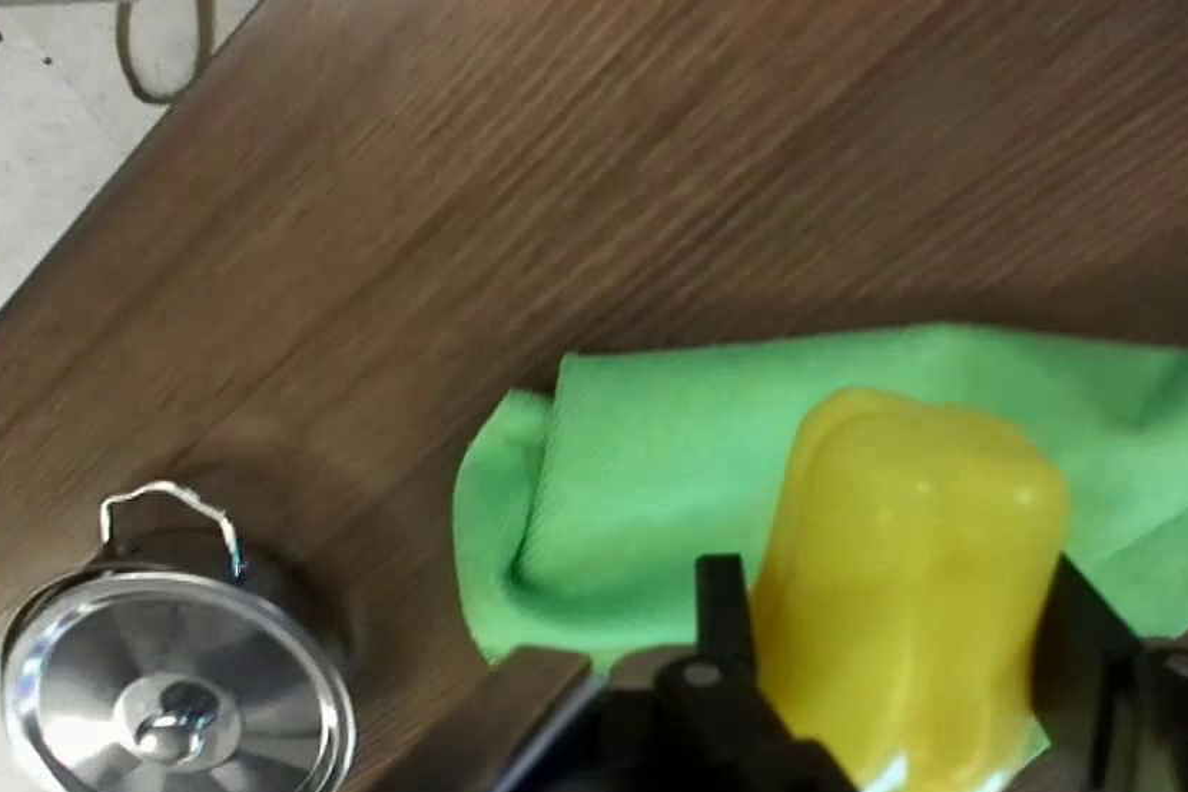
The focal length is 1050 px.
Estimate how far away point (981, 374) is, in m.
0.257
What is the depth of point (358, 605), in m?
0.324
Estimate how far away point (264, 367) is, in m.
0.289
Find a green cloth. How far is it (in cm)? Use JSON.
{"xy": [617, 480], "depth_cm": 27.6}
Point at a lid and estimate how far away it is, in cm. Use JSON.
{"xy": [178, 709], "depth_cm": 30.0}
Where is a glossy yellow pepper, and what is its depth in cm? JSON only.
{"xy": [916, 542], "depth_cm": 14.7}
